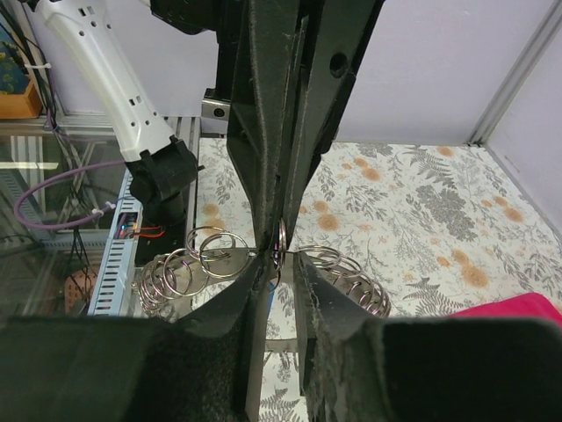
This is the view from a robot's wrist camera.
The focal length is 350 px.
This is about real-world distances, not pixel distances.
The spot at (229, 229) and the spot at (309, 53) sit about 18.1 inches from each other.
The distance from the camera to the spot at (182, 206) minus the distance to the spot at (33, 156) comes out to -5.1 inches.
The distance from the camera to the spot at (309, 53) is 5.5 inches.
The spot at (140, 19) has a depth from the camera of 24.4 inches.
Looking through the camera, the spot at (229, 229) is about 22.8 inches away.
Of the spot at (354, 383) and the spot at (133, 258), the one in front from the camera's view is the spot at (354, 383).
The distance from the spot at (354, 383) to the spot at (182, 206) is 21.3 inches.
